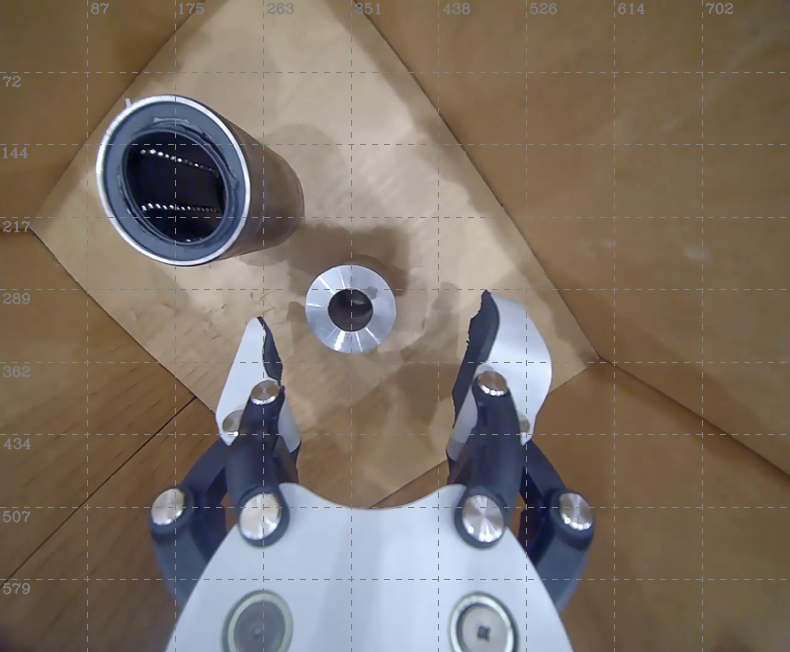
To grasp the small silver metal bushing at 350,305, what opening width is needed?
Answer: approximately 1.4 inches
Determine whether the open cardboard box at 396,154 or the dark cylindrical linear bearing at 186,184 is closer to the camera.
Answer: the dark cylindrical linear bearing
